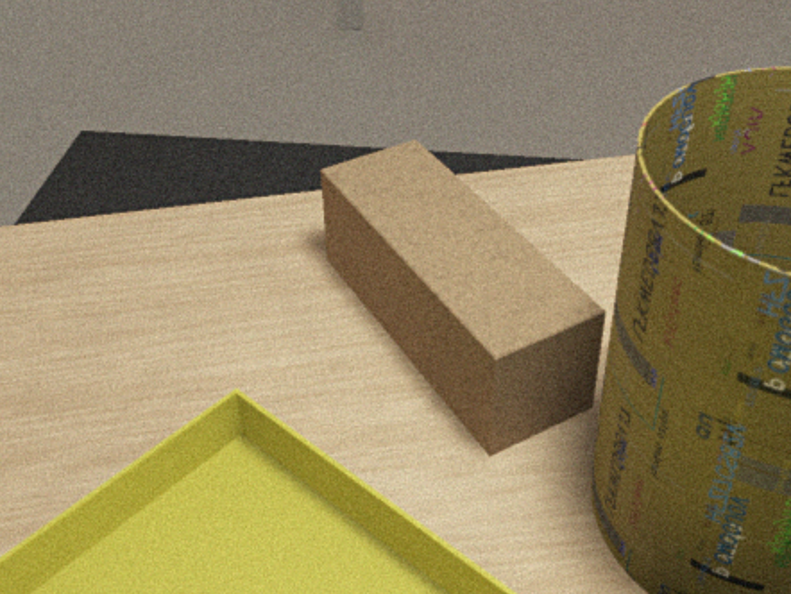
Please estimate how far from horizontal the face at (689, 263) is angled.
Around 90 degrees

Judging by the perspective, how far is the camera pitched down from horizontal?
Around 41 degrees

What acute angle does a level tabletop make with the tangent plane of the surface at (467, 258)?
Around 0 degrees

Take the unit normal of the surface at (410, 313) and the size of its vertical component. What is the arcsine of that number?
Around 0 degrees

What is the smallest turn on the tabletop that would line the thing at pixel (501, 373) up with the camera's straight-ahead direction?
Around 29 degrees

